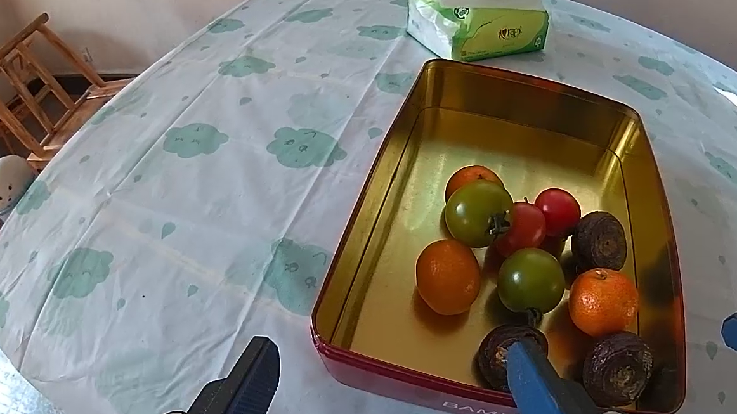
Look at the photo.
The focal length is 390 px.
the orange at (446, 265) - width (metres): 0.033
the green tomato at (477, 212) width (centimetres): 3.7
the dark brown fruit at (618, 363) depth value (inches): 6.5
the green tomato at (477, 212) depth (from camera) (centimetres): 19.2
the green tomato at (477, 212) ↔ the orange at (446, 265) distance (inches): 1.2
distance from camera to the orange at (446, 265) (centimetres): 19.4
